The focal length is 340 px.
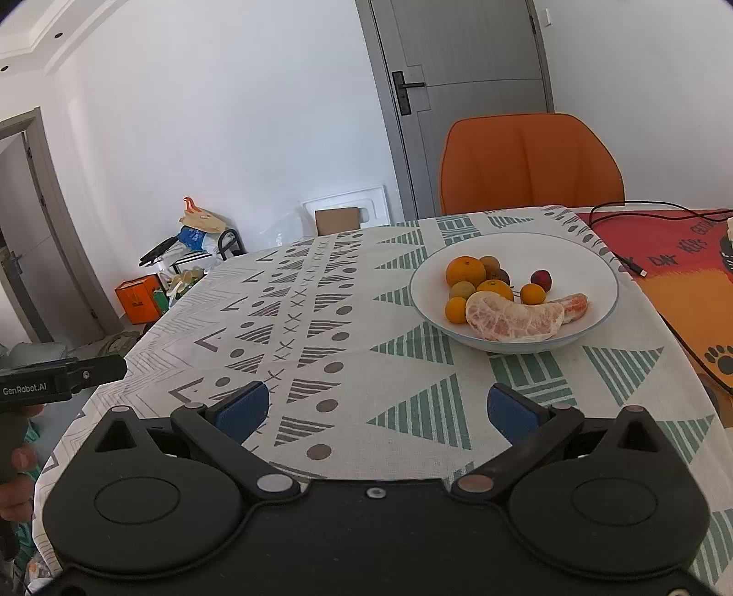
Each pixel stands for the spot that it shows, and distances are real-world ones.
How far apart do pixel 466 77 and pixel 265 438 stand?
173.0 centimetres

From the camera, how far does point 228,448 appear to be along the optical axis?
0.216 feet

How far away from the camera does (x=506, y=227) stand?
481 millimetres

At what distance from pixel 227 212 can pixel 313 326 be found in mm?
1807

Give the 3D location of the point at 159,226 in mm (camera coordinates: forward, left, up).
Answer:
(1952, 1478, 525)

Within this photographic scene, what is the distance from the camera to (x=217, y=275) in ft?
1.98

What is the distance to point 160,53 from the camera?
1337 mm

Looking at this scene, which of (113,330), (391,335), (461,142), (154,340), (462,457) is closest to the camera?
(462,457)

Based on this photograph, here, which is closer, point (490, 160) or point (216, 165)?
point (490, 160)

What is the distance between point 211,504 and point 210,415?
0.05 metres

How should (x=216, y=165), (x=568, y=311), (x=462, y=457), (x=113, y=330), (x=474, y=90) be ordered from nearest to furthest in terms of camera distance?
(x=462, y=457) < (x=568, y=311) < (x=474, y=90) < (x=216, y=165) < (x=113, y=330)

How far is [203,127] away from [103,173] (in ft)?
3.28

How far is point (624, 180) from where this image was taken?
94.7cm

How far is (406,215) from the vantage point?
1.79m

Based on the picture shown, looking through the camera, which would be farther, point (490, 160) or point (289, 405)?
point (490, 160)

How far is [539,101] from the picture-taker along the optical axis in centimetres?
137.1

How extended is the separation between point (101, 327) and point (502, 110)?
3332 mm

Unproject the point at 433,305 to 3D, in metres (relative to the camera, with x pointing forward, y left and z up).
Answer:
(0.325, -0.054, -0.002)

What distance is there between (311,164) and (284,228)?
1.221 feet

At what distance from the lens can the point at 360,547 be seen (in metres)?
0.04

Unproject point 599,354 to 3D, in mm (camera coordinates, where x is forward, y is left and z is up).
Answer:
(246, -191, -44)

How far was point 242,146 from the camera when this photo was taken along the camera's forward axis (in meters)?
1.66

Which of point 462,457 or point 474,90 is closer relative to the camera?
point 462,457
